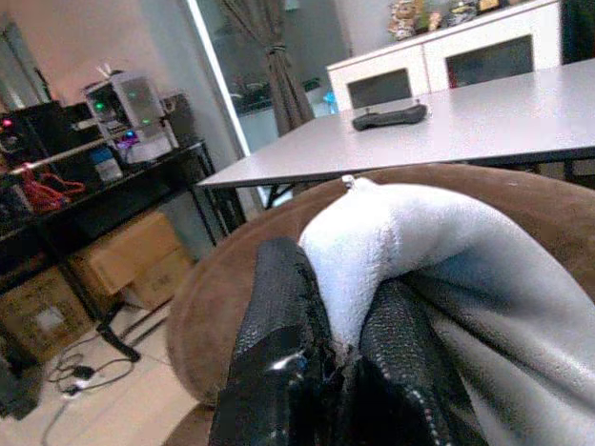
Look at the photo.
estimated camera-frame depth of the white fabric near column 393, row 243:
6.8 cm
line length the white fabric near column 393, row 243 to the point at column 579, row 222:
47.3 cm
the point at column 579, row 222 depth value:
43.5 cm
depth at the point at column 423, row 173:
63.1 cm
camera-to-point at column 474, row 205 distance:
8.7 cm
